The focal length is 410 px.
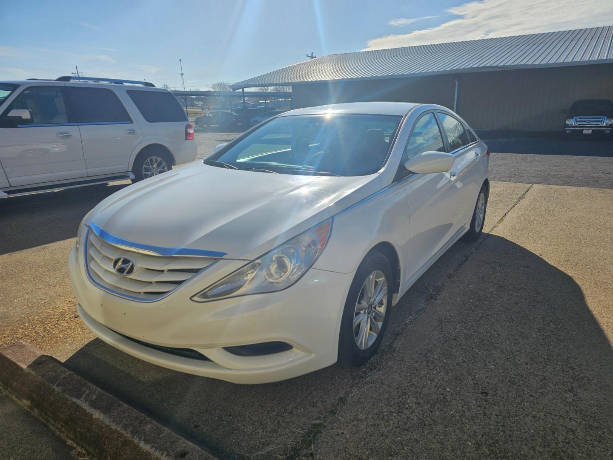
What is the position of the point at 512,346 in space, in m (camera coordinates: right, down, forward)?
(1.40, 0.79, 2.76)

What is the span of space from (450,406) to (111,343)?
1.89 meters

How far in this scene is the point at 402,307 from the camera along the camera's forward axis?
3338 millimetres

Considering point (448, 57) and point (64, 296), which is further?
point (448, 57)

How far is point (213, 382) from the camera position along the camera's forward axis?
2482mm

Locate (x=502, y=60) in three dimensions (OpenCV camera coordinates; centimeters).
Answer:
(873, -757, 1814)

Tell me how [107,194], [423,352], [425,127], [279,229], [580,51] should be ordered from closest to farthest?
[279,229] < [423,352] < [425,127] < [107,194] < [580,51]

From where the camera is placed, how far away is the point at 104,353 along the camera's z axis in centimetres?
278

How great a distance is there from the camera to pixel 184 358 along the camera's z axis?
206 cm

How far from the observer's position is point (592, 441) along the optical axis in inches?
77.6

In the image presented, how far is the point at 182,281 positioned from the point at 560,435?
2024 millimetres

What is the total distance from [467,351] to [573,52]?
20026 millimetres

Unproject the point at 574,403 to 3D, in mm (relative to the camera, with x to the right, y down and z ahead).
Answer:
(1468, 948, 2227)

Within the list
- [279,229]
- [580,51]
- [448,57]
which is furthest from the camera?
[448,57]

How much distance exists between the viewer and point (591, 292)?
3.55 m

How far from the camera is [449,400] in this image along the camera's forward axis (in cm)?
226

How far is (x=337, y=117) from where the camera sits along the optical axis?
11.8 feet

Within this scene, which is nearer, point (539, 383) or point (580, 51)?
point (539, 383)

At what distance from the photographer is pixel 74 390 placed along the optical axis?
7.41ft

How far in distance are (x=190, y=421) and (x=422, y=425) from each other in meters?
1.22

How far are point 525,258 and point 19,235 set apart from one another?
6138mm

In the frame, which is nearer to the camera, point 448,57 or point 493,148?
point 493,148

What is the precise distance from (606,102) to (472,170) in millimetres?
17072
